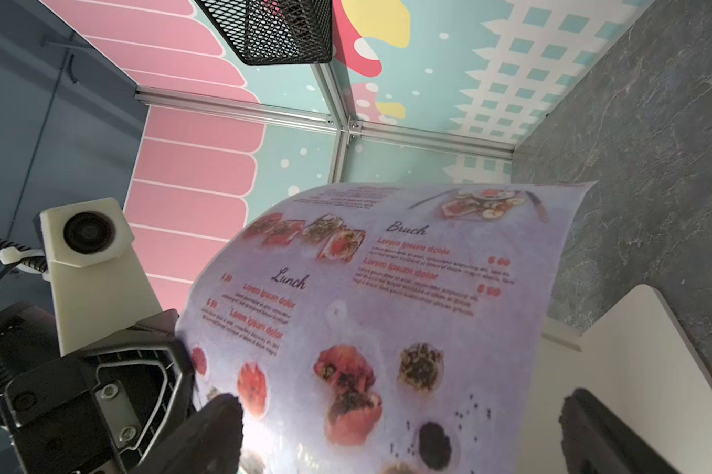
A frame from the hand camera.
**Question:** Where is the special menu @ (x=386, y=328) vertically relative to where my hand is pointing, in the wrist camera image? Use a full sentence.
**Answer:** In the wrist view, the vertical jog that puts the tool tip in line with the special menu @ (x=386, y=328) is 0.7 inches up.

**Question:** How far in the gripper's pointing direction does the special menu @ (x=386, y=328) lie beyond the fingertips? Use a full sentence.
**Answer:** Projected onto the approach axis, the distance from the fingertips to the special menu @ (x=386, y=328) comes to 0.6 inches.

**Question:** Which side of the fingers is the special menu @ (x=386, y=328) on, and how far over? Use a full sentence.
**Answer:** The left/right gap between the gripper fingers and the special menu @ (x=386, y=328) measures 0.2 inches to the left.

